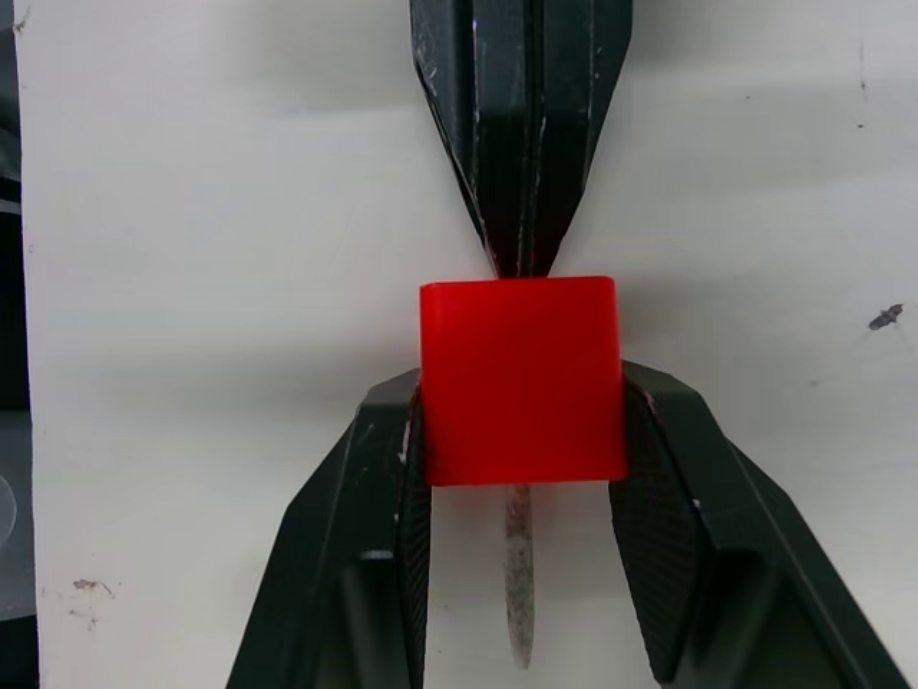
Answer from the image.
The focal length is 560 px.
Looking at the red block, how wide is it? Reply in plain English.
28 mm wide.

